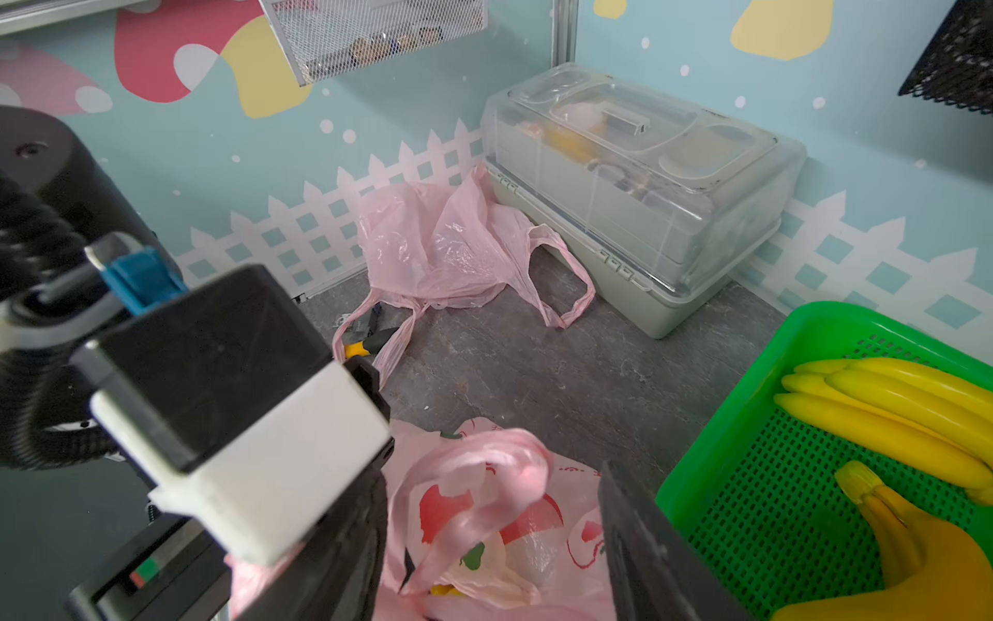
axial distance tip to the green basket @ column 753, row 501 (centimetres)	18.7
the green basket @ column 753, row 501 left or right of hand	right
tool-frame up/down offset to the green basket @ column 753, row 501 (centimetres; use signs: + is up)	-26.3
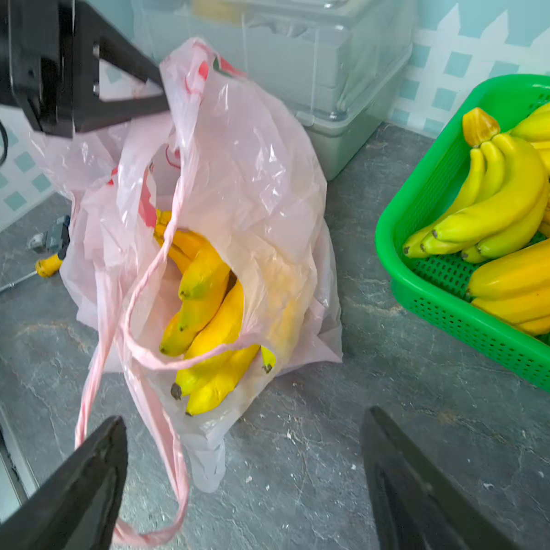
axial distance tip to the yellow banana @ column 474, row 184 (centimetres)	33.3
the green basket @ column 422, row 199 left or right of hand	right
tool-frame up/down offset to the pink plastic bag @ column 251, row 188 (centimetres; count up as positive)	2.9
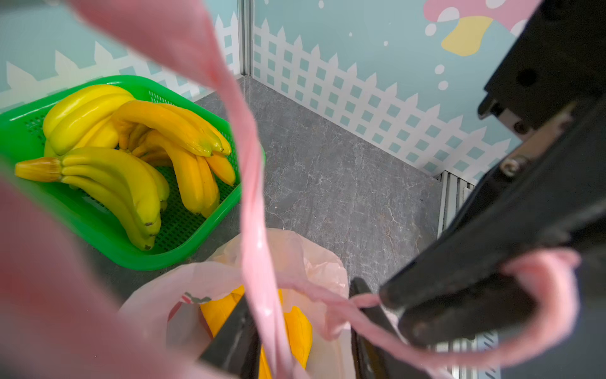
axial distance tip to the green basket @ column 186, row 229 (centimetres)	23.8
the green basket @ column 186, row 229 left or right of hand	left
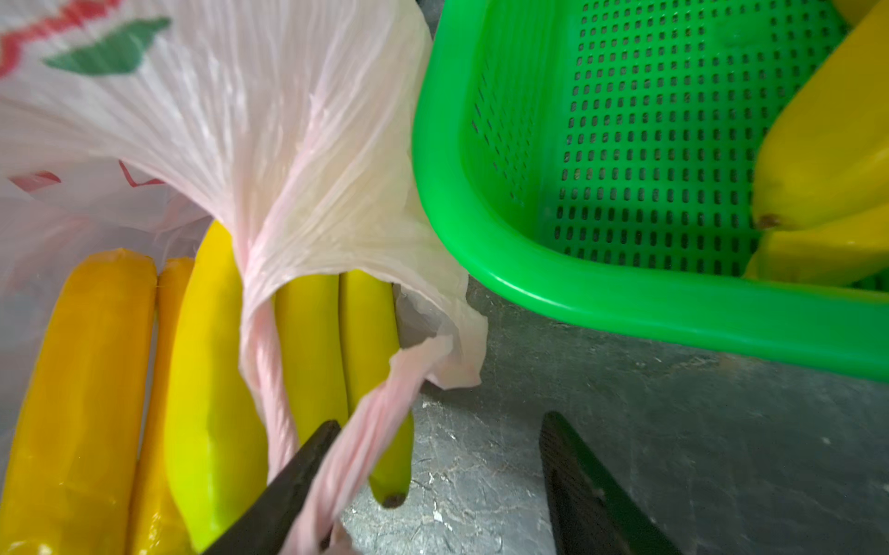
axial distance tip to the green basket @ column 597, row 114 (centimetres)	15.1
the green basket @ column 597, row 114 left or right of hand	right
